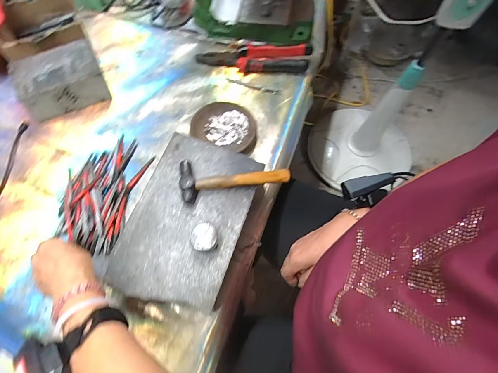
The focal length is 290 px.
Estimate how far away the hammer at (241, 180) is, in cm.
41.2
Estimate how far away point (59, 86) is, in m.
0.51
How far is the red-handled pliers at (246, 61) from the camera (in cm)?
56.8
